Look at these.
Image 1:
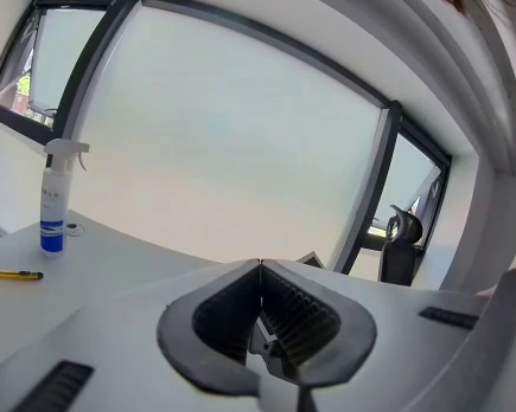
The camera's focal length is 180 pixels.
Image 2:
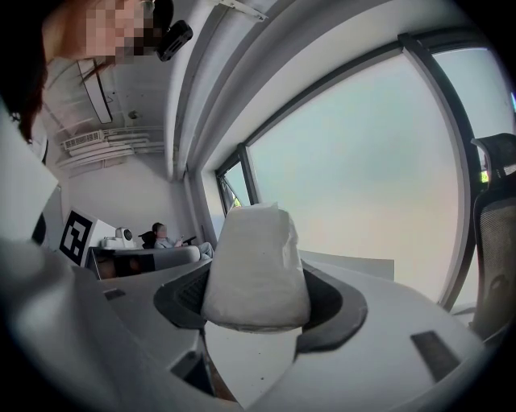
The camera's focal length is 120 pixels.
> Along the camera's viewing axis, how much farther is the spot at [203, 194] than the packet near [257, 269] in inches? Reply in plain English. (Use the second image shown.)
The spot at [203, 194] is 75.5 inches farther back.
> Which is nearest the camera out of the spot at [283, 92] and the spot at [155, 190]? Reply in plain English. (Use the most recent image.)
The spot at [283, 92] sits closer.
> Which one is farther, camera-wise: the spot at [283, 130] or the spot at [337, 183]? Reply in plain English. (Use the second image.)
The more distant is the spot at [283, 130].
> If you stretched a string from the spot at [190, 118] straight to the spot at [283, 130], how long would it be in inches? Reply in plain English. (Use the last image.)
32.3 inches or so.
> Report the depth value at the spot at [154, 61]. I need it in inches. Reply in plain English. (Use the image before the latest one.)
The spot at [154, 61] sits about 23.6 inches away.
